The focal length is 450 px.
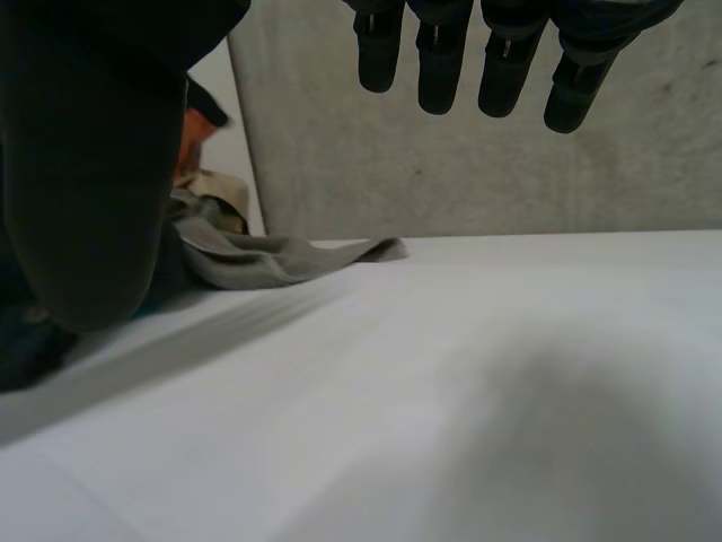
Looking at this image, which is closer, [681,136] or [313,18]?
[681,136]

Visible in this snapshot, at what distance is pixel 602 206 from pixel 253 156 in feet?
2.06

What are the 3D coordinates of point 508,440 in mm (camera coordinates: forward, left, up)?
(191, -65, -75)

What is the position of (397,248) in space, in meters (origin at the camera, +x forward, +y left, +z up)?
(0.574, -0.052, 0.024)

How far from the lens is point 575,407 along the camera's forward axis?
0.680 feet

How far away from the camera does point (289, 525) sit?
160 millimetres

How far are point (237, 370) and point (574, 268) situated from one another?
311mm

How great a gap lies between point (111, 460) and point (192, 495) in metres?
0.06

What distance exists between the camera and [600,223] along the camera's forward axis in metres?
0.54

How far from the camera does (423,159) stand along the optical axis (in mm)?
662

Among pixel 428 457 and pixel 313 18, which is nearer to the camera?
pixel 428 457

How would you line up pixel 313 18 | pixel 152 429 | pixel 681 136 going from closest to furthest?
pixel 152 429, pixel 681 136, pixel 313 18

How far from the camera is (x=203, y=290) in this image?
1.659ft

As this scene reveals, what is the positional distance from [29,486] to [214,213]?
0.42 m

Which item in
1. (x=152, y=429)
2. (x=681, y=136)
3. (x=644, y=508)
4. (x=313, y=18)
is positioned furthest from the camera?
(x=313, y=18)

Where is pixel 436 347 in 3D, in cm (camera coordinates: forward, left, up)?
(29.0, -5.1, -5.2)

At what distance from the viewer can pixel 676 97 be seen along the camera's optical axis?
1.520 ft

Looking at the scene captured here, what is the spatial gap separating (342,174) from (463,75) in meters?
0.26

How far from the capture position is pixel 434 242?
635 millimetres

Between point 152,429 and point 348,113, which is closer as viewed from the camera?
point 152,429

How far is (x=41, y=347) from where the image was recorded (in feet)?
1.06

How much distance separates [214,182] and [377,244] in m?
0.25

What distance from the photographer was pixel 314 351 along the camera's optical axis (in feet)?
1.01
